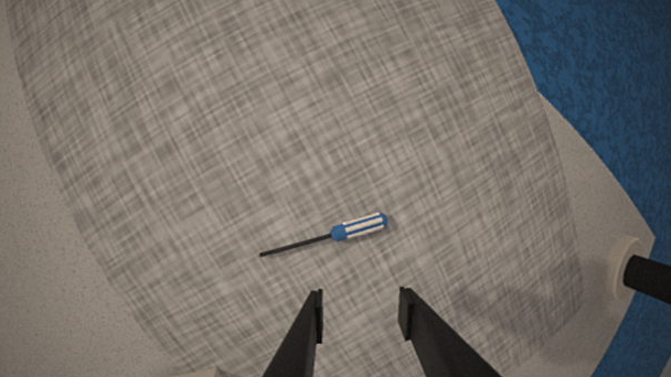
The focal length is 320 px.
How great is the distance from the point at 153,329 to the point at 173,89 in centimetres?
18.5

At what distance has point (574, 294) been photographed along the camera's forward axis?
297mm

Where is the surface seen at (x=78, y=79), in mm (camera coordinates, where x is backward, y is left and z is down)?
(-180, 195, -84)

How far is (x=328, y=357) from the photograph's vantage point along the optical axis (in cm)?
24.1

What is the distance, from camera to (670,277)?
220mm

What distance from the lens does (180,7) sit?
0.627 ft

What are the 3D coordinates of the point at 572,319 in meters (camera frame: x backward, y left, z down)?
(-0.306, -0.301, 0.164)

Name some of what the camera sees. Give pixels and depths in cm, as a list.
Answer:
- screwdriver (342, 232): 21.9 cm

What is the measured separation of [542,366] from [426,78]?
373mm

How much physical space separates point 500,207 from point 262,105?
0.214 meters

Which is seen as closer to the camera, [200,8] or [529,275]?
[200,8]

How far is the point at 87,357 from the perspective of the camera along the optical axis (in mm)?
202

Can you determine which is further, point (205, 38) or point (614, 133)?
point (614, 133)

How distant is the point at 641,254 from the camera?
11.87 inches

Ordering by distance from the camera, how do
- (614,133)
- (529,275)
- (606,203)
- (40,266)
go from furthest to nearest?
(614,133) → (606,203) → (529,275) → (40,266)

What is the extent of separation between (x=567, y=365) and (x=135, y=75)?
591mm

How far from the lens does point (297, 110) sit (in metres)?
0.216

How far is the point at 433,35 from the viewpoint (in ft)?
0.754
